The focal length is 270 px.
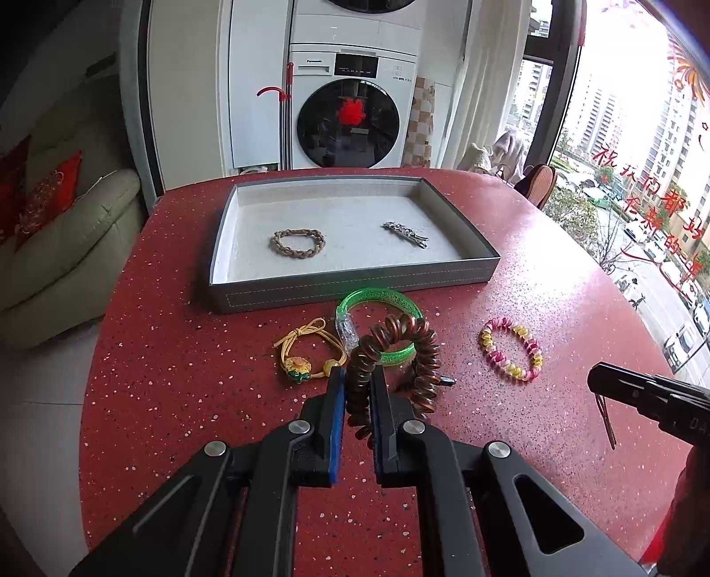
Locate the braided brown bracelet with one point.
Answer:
(297, 243)

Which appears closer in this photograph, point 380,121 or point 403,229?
point 403,229

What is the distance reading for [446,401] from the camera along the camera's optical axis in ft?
0.636

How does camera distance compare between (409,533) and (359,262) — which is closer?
(409,533)

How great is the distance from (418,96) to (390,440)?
153.2 centimetres

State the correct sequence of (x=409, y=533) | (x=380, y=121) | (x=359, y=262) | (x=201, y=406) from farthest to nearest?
(x=380, y=121)
(x=359, y=262)
(x=201, y=406)
(x=409, y=533)

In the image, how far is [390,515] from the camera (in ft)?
0.441

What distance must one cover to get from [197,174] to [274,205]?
2.446ft

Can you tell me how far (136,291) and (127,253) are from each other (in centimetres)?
71.6

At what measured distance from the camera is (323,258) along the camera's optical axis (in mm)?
286

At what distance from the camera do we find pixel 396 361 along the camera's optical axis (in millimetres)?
206

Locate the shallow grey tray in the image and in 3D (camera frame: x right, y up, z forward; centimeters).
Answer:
(350, 284), at (-0.7, 1.7, 23.9)

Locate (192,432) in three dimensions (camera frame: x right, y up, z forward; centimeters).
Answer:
(-12.0, -9.3, 15.5)

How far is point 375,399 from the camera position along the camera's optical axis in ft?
0.313

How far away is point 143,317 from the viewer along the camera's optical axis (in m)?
0.215

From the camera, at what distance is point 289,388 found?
0.625 ft

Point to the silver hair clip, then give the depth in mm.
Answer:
(406, 233), 321 mm

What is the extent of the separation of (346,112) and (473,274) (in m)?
1.156

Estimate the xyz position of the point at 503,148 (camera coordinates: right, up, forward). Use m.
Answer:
(0.545, 0.580, 0.802)

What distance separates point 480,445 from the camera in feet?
0.556
